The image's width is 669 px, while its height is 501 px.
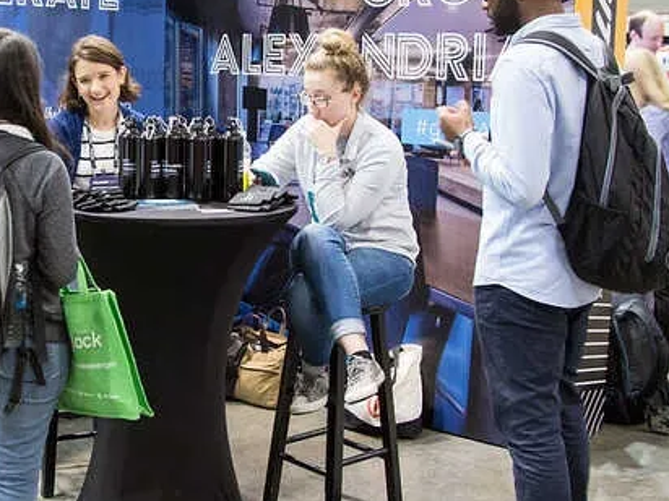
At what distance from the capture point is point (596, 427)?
13.9 feet

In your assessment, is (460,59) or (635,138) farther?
(460,59)

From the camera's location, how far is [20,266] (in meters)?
2.30

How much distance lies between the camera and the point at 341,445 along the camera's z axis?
3.15m

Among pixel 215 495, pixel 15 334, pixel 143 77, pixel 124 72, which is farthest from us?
pixel 143 77

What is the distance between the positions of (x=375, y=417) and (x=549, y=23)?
1.94 metres

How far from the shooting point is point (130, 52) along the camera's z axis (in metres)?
4.69

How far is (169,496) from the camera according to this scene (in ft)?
9.38

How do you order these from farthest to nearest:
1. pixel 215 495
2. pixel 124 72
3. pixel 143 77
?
pixel 143 77
pixel 124 72
pixel 215 495

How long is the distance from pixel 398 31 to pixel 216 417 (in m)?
1.84

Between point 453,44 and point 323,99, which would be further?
point 453,44

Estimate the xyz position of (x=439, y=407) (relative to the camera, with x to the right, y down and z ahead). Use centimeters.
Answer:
(37, 57, 422)

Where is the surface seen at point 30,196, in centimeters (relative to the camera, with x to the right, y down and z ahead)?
(-62, -11, 229)

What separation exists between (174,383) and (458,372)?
1599 millimetres

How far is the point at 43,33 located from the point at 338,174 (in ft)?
5.35

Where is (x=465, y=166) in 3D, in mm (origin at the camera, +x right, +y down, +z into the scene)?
(452, -295, 4050)

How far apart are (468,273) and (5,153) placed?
2191mm

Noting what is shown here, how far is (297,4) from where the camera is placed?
4475 millimetres

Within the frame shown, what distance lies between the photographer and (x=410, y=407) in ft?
13.3

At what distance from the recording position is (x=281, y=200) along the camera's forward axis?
285 centimetres

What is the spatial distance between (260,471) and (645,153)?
177 cm

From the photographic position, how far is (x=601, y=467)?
389 cm
